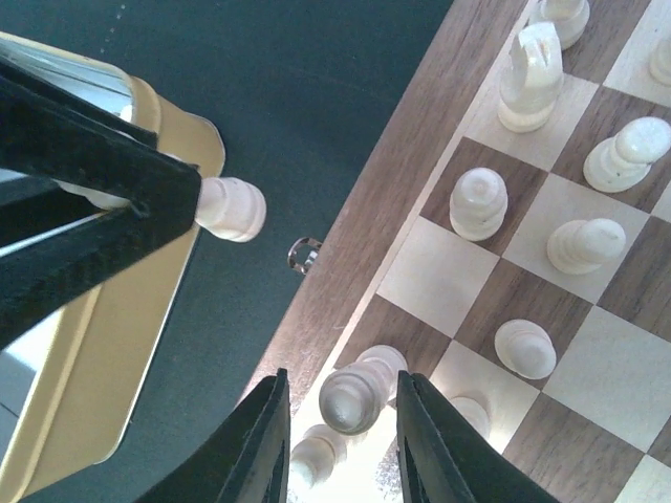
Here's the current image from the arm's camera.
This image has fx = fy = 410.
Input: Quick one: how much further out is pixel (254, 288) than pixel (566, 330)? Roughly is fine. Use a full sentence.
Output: The front-to-back separation from pixel (566, 330) back to pixel (254, 288) is 6 cm.
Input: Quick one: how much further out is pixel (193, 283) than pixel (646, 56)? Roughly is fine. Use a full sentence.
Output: The front-to-back separation from pixel (646, 56) back to pixel (193, 283) is 7 cm.
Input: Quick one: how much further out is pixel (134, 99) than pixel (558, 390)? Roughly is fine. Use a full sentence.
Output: The front-to-back separation from pixel (558, 390) back to pixel (134, 99) is 2 cm.
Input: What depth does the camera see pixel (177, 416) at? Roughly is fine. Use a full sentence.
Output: Measured from the camera, pixel (177, 416) is 19 cm away.
